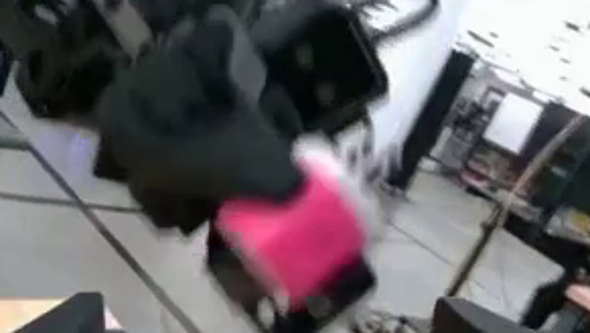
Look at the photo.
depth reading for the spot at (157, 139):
20.4 cm
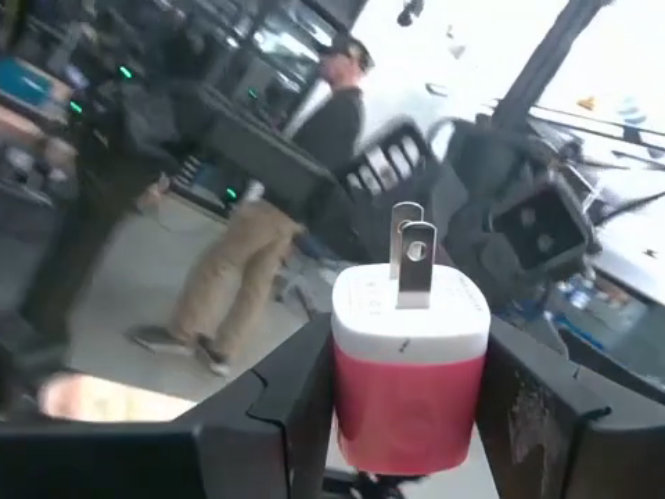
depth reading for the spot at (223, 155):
38.6 cm
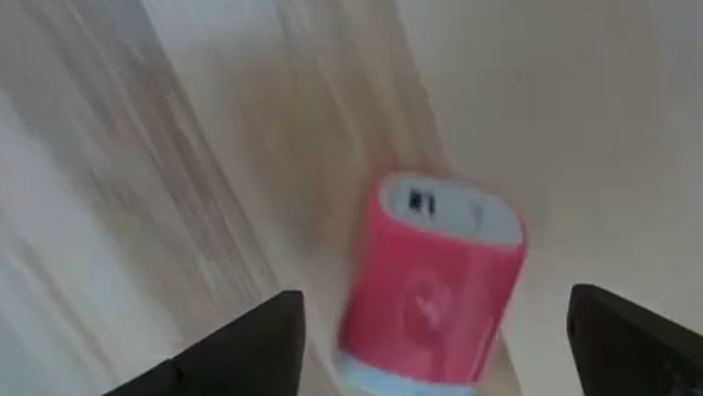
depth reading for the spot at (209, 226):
12.6 cm
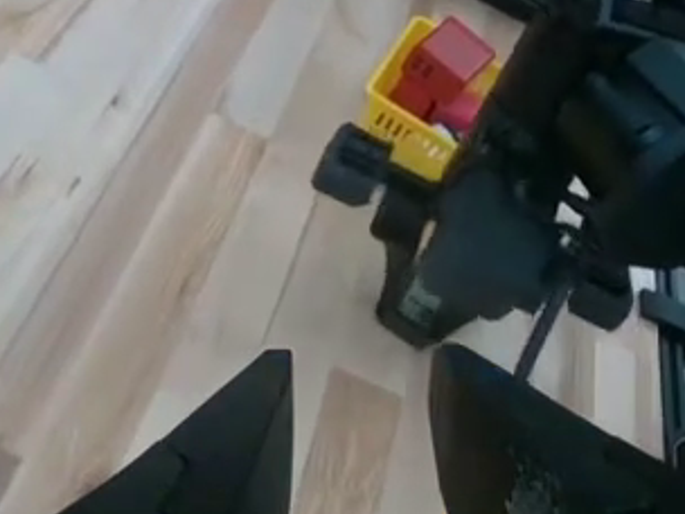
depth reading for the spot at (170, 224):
43.9 cm
